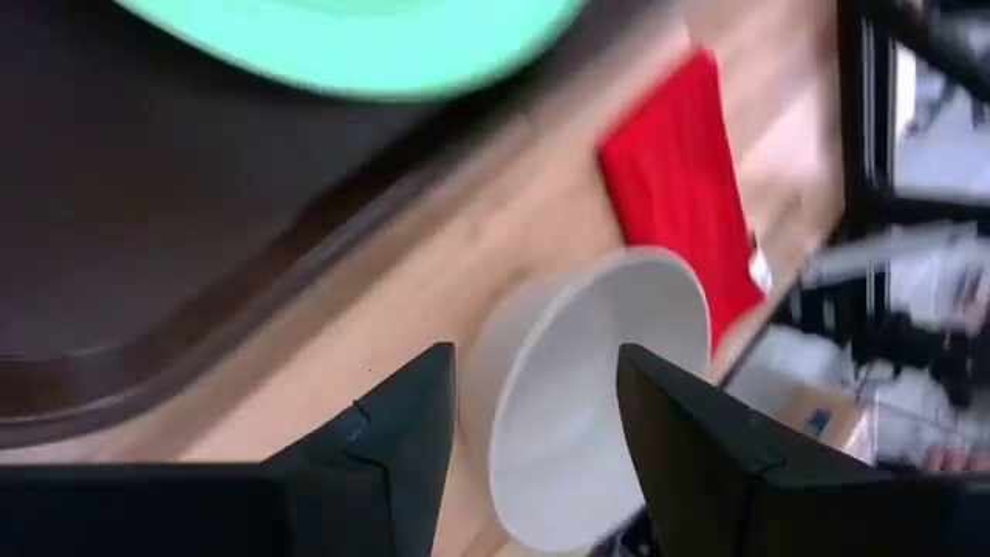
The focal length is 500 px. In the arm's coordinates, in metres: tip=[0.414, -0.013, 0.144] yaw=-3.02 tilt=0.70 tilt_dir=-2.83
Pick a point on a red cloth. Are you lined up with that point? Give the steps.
Red cloth: pixel (681, 178)
Spot straight below the gripper: (323, 274)
Gap right in the image ≈ 0.250 m
Gap up in the image ≈ 0.034 m
Image right, in the arm's axes = (cos(yaw), sin(yaw)) = (cos(-3.02), sin(-3.02)) = (-0.993, -0.121)
Image up, in the arm's axes = (-sin(yaw), cos(yaw)) = (0.121, -0.993)
Move = gap right × image right + gap up × image up = 0.250 × (-0.993, -0.121) + 0.034 × (0.121, -0.993) = (-0.244, -0.064) m
New position = tip + move = (0.414, -0.013) + (-0.244, -0.064) = (0.170, -0.077) m
Distance to move = √((-0.244)² + (-0.064)²) = 0.252 m
Lined up (within 0.02 m)? 0.252 ≥ 0.02, so no
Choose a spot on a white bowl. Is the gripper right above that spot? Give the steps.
White bowl: pixel (596, 389)
Spot straight below the gripper: (323, 274)
Gap right in the image ≈ 0.182 m
Gap up in the image ≈ -0.108 m
Image right, in the arm's axes = (cos(yaw), sin(yaw)) = (cos(-3.02), sin(-3.02)) = (-0.993, -0.121)
Image up, in the arm's axes = (-sin(yaw), cos(yaw)) = (0.121, -0.993)
Move = gap right × image right + gap up × image up = 0.182 × (-0.993, -0.121) + (-0.108) × (0.121, -0.993) = (-0.194, 0.085) m
New position = tip + move = (0.414, -0.013) + (-0.194, 0.085) = (0.220, 0.072) m
Distance to move = √((-0.194)² + 0.085²) = 0.212 m
Lined up (within 0.02 m)? 0.212 ≥ 0.02, so no
